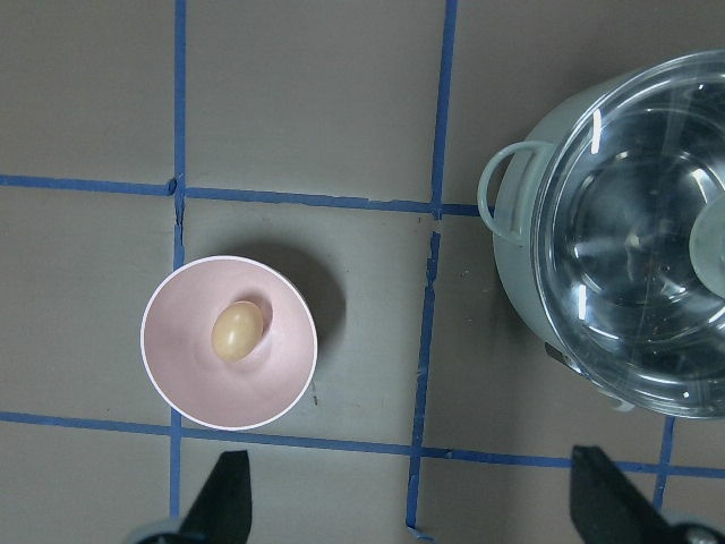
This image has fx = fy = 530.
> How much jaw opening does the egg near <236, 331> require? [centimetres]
4.5 centimetres
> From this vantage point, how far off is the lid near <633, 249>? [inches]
17.6 inches
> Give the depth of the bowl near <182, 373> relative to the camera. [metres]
0.472 metres
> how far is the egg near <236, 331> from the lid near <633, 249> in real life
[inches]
13.9 inches
